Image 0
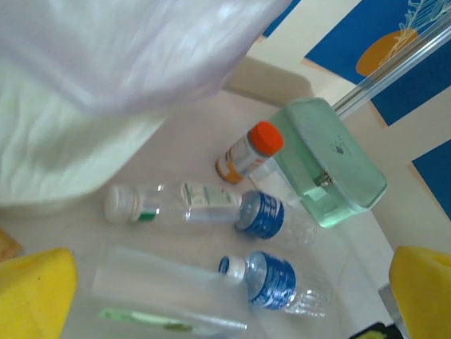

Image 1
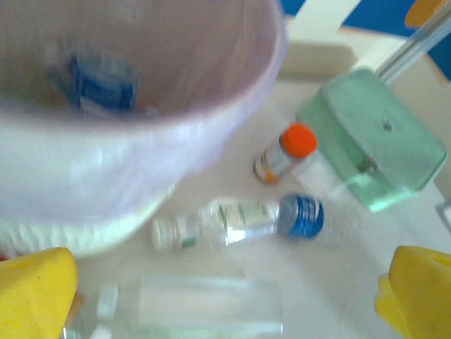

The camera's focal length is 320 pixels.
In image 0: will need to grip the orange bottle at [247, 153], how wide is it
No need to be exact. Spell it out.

five centimetres

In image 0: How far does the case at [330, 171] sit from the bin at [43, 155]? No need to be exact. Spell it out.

forty-seven centimetres

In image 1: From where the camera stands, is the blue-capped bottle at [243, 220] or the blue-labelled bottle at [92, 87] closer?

the blue-labelled bottle

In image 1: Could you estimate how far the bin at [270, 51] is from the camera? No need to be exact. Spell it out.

twenty centimetres

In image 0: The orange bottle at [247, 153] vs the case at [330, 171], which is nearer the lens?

the orange bottle

